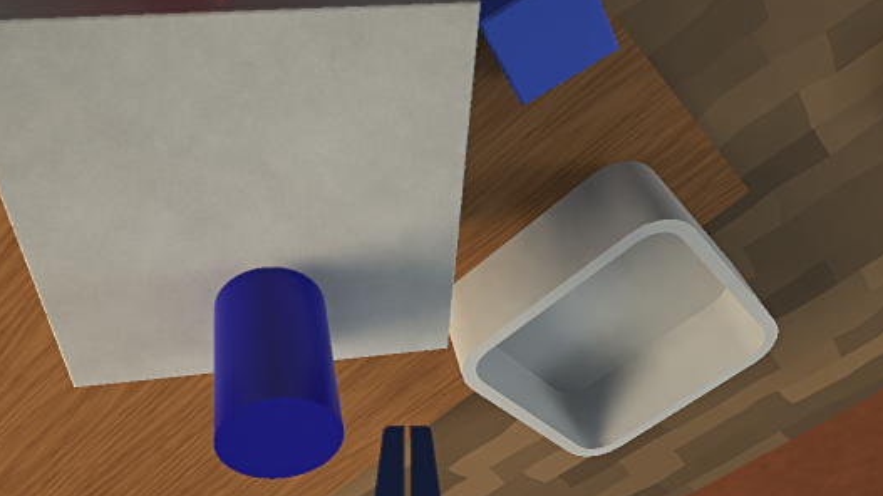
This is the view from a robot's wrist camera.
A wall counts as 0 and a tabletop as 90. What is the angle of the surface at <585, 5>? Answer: approximately 90 degrees
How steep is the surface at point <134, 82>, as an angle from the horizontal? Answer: approximately 0 degrees
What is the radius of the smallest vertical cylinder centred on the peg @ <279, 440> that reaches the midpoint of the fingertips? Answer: approximately 54 mm
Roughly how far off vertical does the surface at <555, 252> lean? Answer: approximately 0 degrees
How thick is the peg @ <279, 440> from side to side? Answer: approximately 32 mm
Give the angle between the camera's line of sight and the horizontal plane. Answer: approximately 50 degrees
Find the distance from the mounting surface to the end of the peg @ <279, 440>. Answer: approximately 49 mm
